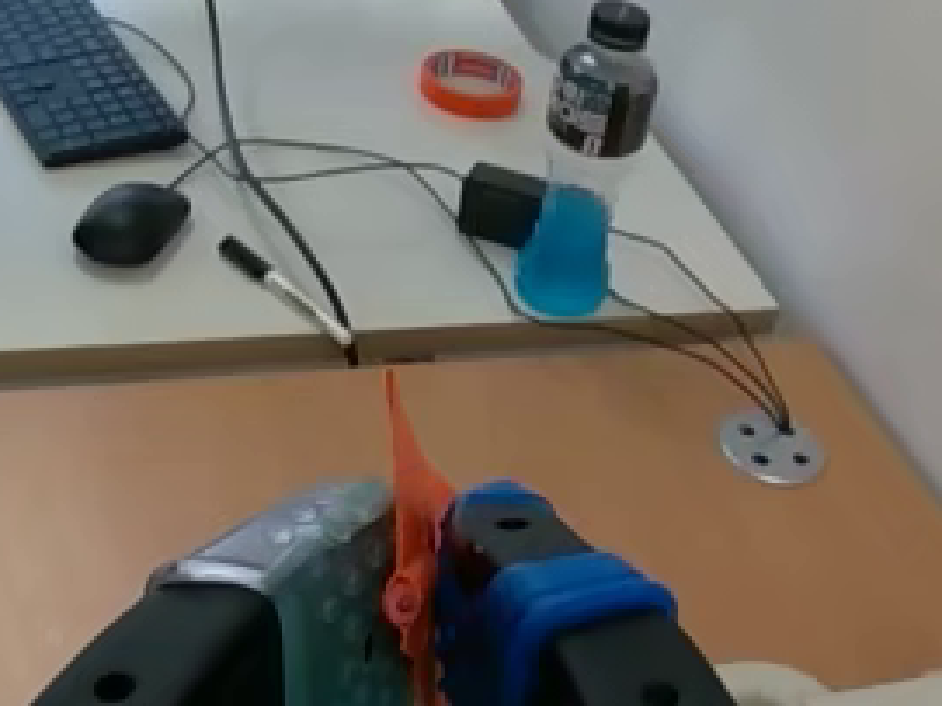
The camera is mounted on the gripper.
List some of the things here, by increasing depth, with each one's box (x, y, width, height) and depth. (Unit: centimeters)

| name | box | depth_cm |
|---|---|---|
| plastic bottle | [514, 0, 146, 320] | 87.6 |
| black computer mouse | [73, 184, 118, 84] | 93.3 |
| black power adapter | [455, 163, 91, 87] | 101.7 |
| red tape roll | [421, 49, 104, 73] | 119.6 |

